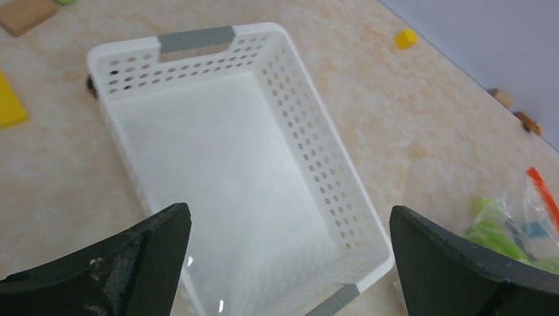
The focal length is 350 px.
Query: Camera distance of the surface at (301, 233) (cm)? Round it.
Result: 42
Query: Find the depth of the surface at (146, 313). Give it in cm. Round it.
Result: 11
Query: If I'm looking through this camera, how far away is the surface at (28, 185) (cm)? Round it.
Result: 31
